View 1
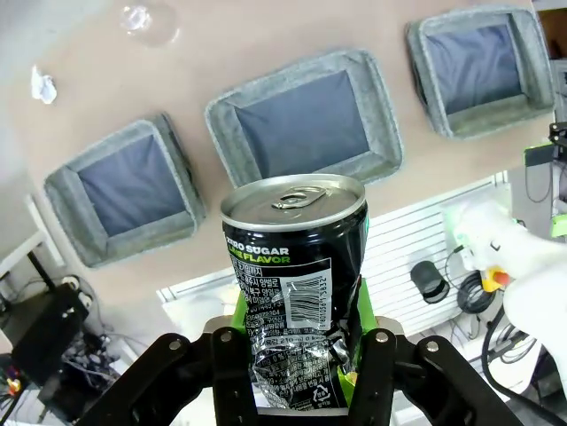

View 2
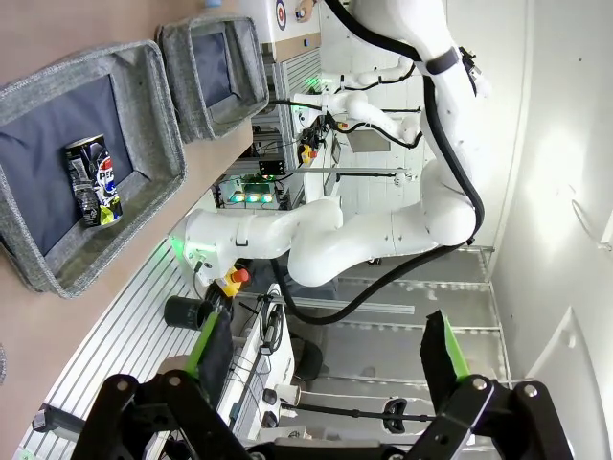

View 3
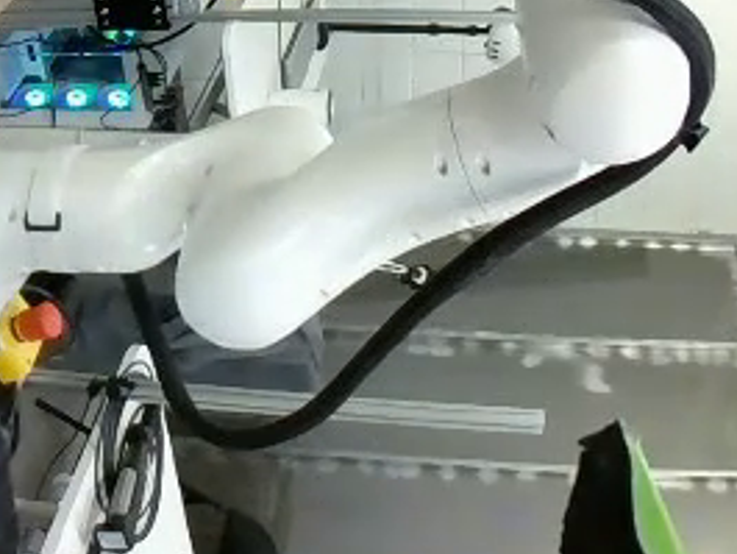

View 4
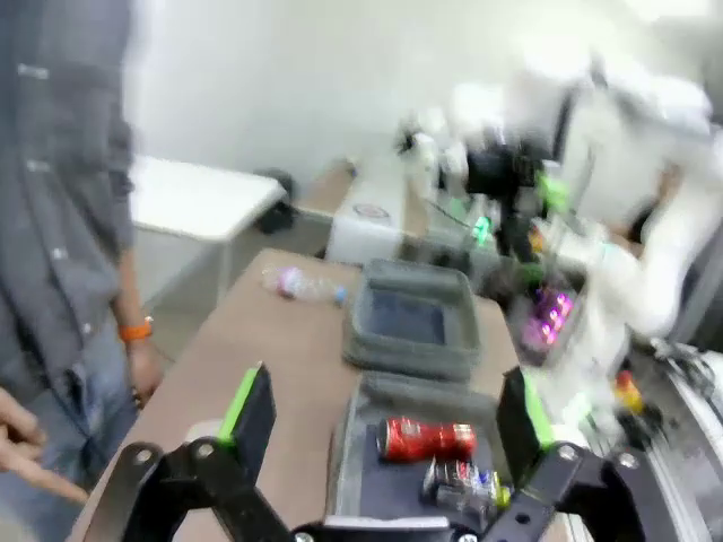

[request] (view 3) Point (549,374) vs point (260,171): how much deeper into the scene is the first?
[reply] About 3281 mm.
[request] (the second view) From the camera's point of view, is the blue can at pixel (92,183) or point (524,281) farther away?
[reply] Point (524,281) is the more distant one.
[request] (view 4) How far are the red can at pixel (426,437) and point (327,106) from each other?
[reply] About 3384 mm, straight-line.
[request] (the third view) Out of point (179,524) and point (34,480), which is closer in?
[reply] Point (34,480) is closer.
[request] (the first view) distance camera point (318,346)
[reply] Somewhere near 114 mm.
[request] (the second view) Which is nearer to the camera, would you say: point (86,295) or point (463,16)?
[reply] That would be point (86,295).
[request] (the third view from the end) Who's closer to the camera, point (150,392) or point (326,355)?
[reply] Point (150,392) is nearer the lens.
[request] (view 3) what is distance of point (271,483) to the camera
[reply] Somewhere near 3733 mm.
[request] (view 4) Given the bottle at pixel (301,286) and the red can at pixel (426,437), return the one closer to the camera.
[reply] That would be the red can.
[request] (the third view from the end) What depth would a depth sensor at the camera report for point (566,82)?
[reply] Roughly 2169 mm.
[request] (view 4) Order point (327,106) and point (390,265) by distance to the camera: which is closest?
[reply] I'd say point (390,265).
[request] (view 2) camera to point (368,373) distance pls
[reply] It's roughly 3232 mm from the lens.
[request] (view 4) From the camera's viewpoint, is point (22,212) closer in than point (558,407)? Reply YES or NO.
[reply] YES
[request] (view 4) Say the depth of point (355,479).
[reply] 461 mm.
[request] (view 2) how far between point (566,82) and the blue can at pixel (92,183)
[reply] It's about 3254 mm.
